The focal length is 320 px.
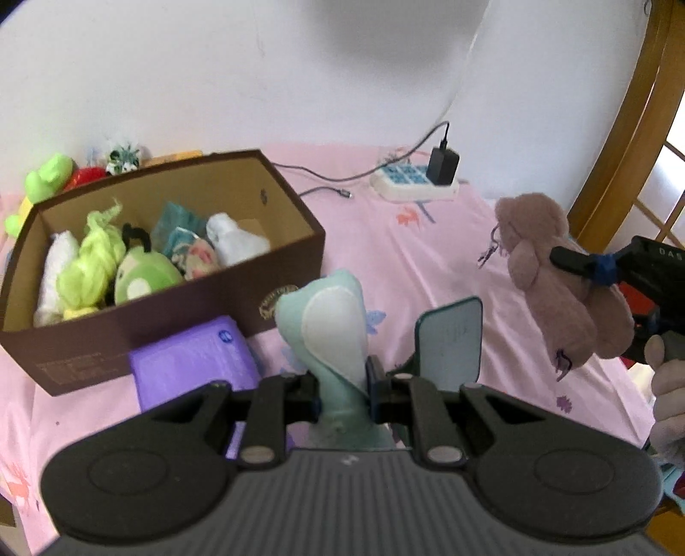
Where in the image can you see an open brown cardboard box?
[240,295]

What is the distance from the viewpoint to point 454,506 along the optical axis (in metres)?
0.044

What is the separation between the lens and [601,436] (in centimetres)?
5.3

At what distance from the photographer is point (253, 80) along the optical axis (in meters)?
0.494

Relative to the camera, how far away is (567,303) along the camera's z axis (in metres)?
0.175

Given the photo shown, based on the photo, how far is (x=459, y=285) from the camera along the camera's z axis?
0.426 metres

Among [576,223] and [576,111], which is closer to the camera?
[576,111]

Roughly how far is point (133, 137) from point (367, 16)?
1.695 feet

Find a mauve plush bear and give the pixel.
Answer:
[552,274]

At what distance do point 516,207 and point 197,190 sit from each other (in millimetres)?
366

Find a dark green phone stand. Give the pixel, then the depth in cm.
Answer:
(450, 338), 22.7 cm

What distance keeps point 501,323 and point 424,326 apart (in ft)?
0.754

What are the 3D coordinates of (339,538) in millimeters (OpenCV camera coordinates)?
(-2, 39, 38)

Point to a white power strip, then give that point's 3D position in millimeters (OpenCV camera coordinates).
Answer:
[413, 186], at (109, -174, 546)

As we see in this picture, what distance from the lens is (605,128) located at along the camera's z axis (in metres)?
0.933

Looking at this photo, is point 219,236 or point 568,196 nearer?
point 219,236

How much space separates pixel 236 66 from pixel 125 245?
15.99 inches

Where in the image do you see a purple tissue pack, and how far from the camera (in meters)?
(193, 364), 0.211 meters

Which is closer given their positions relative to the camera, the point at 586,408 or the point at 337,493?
the point at 337,493

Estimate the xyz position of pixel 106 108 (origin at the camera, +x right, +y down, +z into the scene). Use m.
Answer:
(-0.461, -0.329, 0.393)

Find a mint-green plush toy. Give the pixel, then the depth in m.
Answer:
(328, 325), 0.120 m

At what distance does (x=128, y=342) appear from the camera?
0.682 ft

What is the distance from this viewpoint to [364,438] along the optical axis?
114 millimetres
